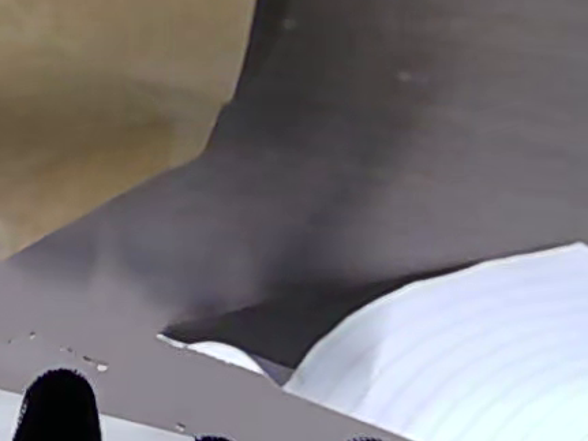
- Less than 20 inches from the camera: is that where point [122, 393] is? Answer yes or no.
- Yes.
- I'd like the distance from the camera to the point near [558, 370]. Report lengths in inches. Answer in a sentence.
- Judging by eye, the point near [558, 370] is 7.2 inches from the camera.
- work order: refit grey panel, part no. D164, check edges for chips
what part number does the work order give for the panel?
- the part number is D164.
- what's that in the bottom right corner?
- a curved, sheet-like thing with faint ridges
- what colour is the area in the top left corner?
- tan or yellowish brown
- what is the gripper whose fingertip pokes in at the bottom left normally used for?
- it's used for grabbing and holding things.
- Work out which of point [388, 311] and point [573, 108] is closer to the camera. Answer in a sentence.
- Weighing point [388, 311] against point [573, 108] for camera distance, the nearer is point [573, 108].
